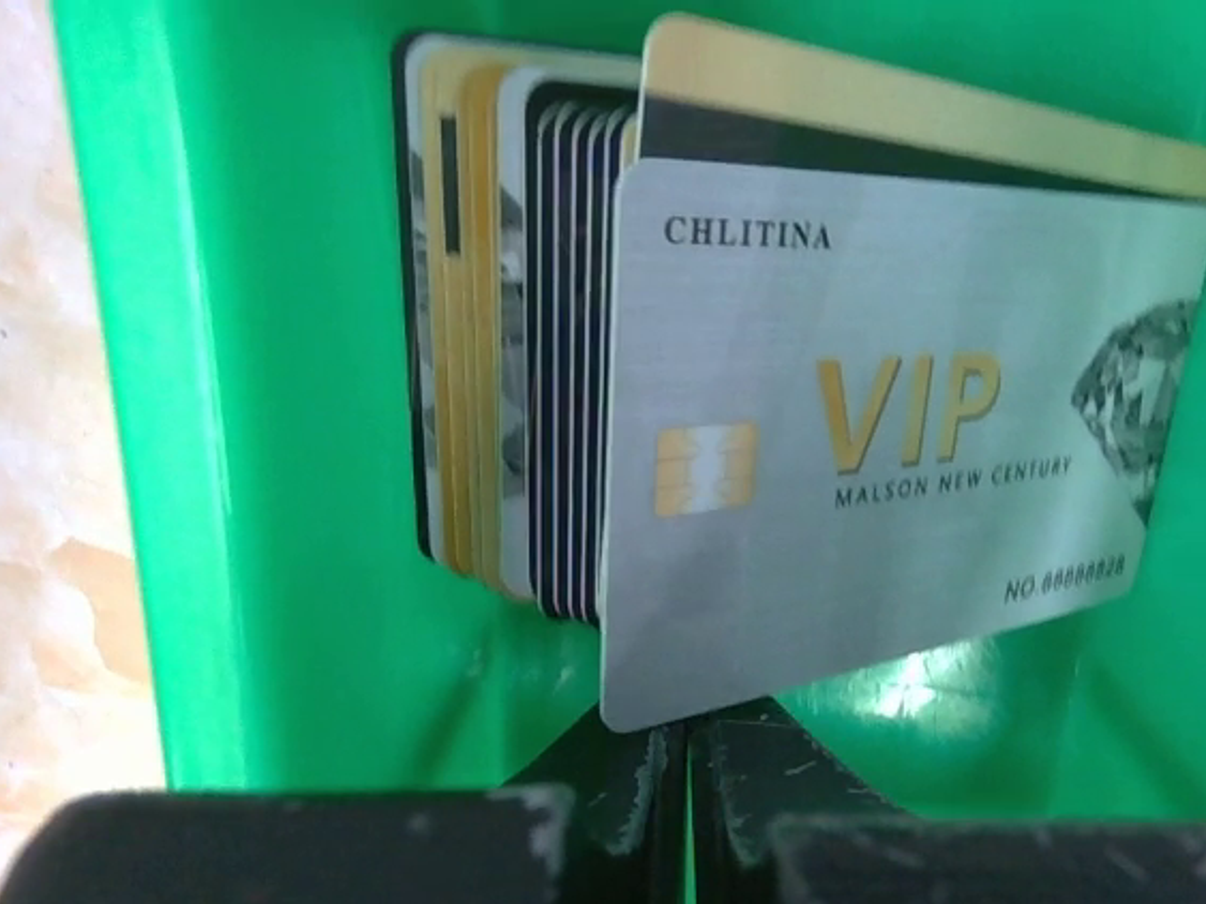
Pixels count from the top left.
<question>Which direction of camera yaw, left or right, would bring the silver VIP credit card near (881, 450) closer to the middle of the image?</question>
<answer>right</answer>
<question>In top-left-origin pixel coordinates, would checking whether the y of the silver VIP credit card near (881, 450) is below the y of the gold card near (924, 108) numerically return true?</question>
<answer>no</answer>
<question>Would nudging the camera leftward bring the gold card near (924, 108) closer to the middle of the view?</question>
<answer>no</answer>
